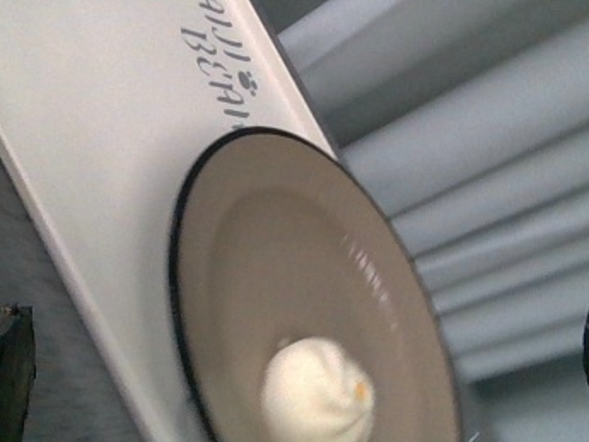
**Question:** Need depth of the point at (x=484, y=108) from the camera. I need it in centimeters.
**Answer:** Approximately 49.5 centimetres

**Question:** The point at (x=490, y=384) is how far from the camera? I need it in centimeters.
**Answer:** Approximately 56.3 centimetres

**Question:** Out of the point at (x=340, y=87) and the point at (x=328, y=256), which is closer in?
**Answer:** The point at (x=328, y=256)

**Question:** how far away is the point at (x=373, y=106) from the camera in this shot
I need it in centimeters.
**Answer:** Approximately 56.3 centimetres

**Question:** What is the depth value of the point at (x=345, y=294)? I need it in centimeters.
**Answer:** Approximately 40.4 centimetres

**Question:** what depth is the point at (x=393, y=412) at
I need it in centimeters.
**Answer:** Approximately 38.7 centimetres

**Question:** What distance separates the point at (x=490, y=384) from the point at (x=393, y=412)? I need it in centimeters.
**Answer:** Approximately 20.4 centimetres

